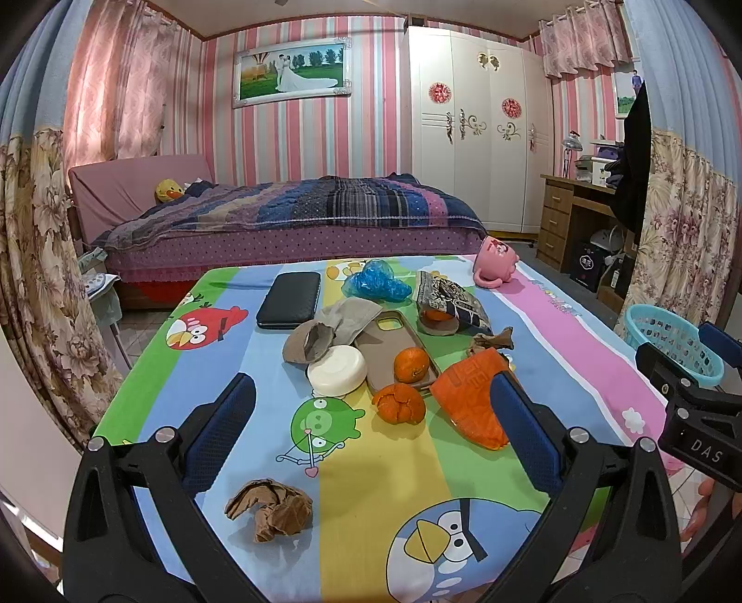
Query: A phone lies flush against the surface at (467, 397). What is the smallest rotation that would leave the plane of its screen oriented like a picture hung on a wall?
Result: 31 degrees
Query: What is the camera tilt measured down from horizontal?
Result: 29 degrees
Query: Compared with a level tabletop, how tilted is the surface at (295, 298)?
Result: 1 degree
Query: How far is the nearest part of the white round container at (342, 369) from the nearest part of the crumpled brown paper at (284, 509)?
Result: 11 centimetres
